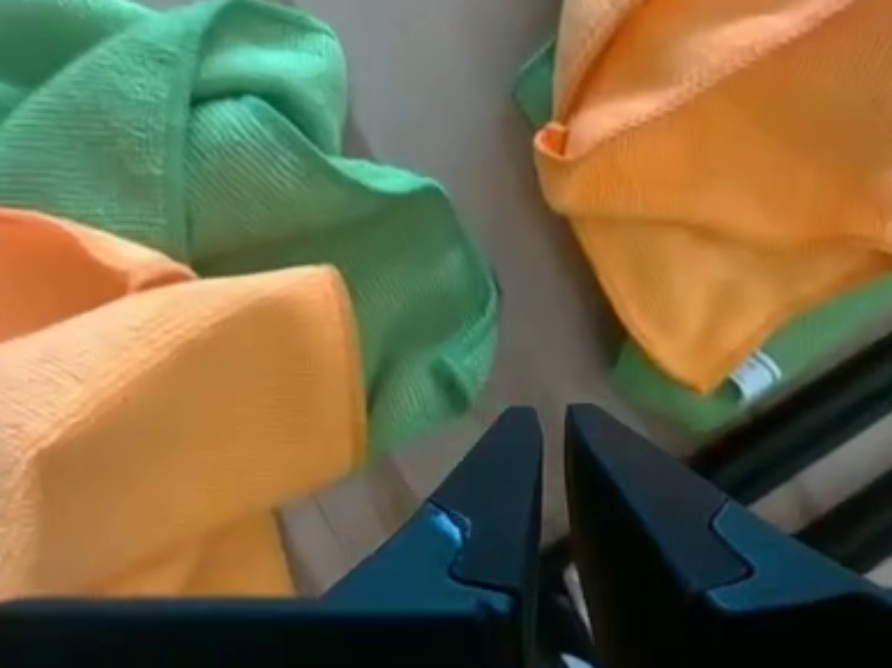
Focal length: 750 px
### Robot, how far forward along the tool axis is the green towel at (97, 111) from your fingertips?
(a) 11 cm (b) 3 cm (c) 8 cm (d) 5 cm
a

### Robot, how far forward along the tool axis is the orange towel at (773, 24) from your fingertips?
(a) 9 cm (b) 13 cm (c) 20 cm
b

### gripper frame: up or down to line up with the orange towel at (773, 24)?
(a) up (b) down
a

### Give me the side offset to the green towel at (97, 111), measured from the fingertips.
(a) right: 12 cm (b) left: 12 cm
b

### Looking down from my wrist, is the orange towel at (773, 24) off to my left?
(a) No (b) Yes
a

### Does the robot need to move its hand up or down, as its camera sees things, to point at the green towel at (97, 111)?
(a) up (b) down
a

